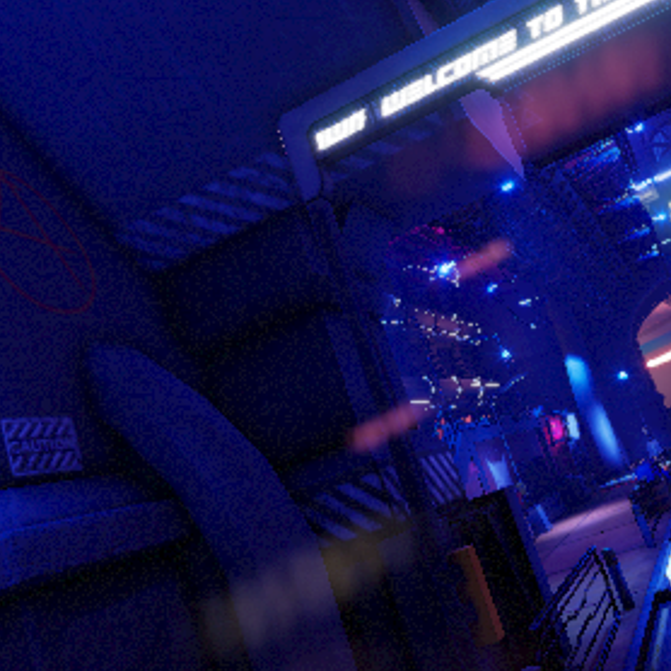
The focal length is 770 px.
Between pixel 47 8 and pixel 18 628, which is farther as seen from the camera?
pixel 47 8

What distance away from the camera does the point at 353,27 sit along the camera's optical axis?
29.3 feet

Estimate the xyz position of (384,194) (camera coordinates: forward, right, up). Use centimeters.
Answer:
(1107, 78, 204)

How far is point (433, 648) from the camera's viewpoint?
8762mm

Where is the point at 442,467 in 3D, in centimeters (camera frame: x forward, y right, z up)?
(1180, 172, -201)

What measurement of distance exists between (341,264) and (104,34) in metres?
4.14

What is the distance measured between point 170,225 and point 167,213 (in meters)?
0.18

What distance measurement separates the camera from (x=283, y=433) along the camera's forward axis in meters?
10.9

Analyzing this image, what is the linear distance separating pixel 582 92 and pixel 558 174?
2155 cm

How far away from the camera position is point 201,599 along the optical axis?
8933 millimetres

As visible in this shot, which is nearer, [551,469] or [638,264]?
[551,469]

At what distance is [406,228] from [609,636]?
7174 mm

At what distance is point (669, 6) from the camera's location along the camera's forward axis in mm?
6552

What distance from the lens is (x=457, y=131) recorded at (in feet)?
32.0

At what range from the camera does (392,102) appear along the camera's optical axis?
7767 millimetres

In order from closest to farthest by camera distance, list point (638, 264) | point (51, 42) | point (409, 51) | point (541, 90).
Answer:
1. point (541, 90)
2. point (409, 51)
3. point (51, 42)
4. point (638, 264)

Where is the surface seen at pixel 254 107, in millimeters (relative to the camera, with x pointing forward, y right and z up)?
(9695, -921, 2813)

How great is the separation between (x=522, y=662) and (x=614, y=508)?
20987 mm

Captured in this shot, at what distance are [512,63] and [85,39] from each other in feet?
16.9

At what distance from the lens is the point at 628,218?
122 ft

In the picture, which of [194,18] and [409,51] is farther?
[194,18]

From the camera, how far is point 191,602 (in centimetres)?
894

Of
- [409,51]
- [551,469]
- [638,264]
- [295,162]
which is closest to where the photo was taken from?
[409,51]
